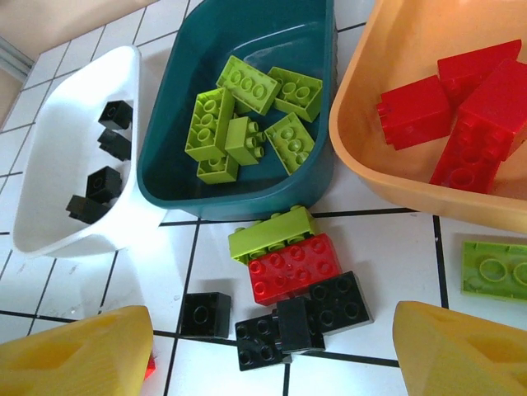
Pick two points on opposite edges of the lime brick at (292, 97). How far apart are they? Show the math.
Actual size ≈ 3.7 cm
Opposite edges: (288, 112), (299, 74)
Apparent size = √((299 − 288)² + (112 − 74)²) = 40 px
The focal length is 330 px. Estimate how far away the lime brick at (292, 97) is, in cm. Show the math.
Distance from the camera = focal length × actual size / apparent size = 330 × 3.7 / 40 = 30.5 cm
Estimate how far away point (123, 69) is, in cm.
40.5
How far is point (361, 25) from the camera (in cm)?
31.9
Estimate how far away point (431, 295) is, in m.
0.203
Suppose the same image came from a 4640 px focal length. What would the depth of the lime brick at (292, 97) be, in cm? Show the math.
Distance from the camera = focal length × actual size / apparent size = 4640 × 3.7 / 40 = 429.2 cm
